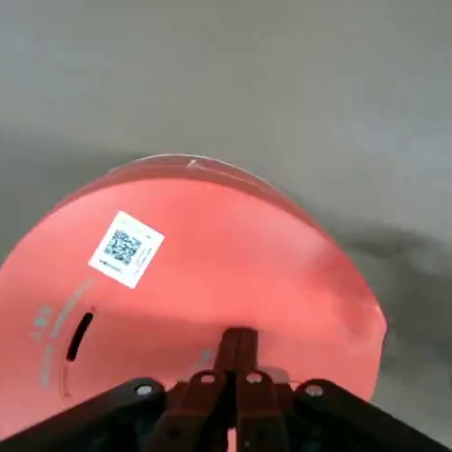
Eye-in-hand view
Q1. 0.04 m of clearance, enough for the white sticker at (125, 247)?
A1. Yes.

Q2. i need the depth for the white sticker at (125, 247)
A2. The white sticker at (125, 247) sits about 0.145 m away.

